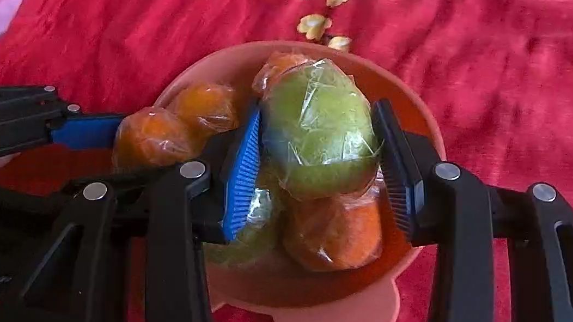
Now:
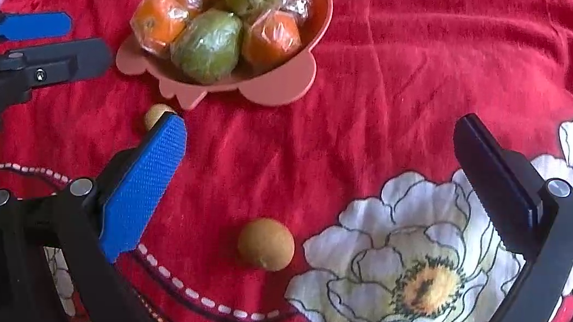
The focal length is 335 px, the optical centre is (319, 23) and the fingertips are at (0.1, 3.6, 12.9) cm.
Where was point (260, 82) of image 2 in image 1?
[307, 317]
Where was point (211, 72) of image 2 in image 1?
[233, 264]
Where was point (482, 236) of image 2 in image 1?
out of view
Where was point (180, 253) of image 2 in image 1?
out of view
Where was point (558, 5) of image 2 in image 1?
out of view
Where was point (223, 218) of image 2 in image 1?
out of view
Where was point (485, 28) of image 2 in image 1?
out of view
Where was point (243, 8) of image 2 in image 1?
[293, 178]
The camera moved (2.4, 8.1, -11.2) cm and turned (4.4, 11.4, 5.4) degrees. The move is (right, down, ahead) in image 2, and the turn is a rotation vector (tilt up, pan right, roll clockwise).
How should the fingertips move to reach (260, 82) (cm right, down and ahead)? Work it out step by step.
In image 1: (307, 317)
Lens distortion: too large to triangulate
Depth ≈ 19.0 cm
Right of the camera = (x - centre x) * depth / focal length = (260 - 319) * 19.0 / 335 = -3.3 cm
Down from the camera = (y - centre y) * depth / focal length = (82 - 23) * 19.0 / 335 = 3.3 cm
From the fingertips = (right, down, depth) - fingertips = (-3.3, 3.3, 19.0) - (0.1, 3.6, 12.9) = (-3.4, -0.3, 6.1) cm
Between the fingers? no
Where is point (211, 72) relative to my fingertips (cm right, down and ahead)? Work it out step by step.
In image 1: (233, 264)
Lens distortion: too large to triangulate
Depth ≈ 20.4 cm
Right of the camera ≈ -6.9 cm
Down from the camera ≈ 3.1 cm
From the fingertips = (right, down, depth) - fingertips = (-6.9, 3.1, 20.4) - (0.1, 3.6, 12.9) = (-7.0, -0.5, 7.5) cm
Between the fingers? no
